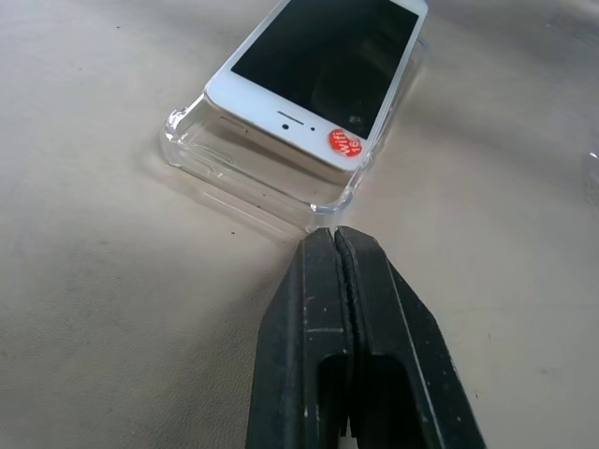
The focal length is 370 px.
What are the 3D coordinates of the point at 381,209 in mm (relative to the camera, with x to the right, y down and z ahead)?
(28, -6, 124)

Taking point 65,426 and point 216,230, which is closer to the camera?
point 65,426

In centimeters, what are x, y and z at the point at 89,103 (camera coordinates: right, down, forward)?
(-6.9, -4.0, 12.0)

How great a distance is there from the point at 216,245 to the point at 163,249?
15 millimetres

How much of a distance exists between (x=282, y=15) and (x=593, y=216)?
13.0 cm

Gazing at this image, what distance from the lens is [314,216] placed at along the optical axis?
11.7 cm

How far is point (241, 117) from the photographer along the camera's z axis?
10.8cm

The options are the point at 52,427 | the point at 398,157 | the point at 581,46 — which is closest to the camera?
the point at 52,427

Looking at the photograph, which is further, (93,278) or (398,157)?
(398,157)

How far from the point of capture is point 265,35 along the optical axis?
13.1cm

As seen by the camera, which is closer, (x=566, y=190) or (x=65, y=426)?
(x=65, y=426)

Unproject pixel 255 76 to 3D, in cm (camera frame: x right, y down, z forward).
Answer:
(-1.5, -5.2, 12.7)

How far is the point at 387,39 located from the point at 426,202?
0.067 metres

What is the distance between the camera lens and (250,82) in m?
0.116

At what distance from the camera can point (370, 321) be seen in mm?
62

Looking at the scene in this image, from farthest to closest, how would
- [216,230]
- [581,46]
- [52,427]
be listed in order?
[581,46] → [216,230] → [52,427]

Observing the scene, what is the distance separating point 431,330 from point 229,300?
5.3cm

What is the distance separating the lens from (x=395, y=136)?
0.143 m

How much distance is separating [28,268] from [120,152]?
4.2 cm

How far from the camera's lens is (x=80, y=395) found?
0.080 m

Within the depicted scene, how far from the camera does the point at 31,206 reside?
100 millimetres

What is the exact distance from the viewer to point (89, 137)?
11.4 cm
